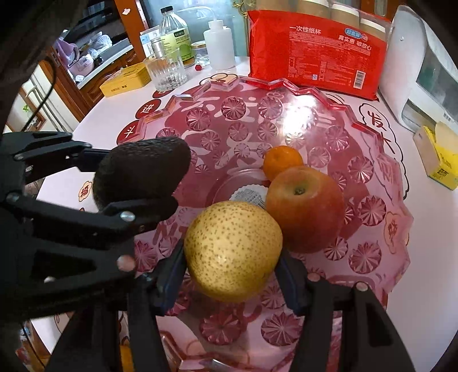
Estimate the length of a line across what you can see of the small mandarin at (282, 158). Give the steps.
Physical size ≈ 4.0 cm
Opposite edges: (262, 169), (298, 151)
Apparent size = √((298 - 262)² + (169 - 151)²) = 40 px
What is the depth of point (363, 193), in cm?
12.9
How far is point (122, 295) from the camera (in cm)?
5.8
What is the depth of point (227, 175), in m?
0.197
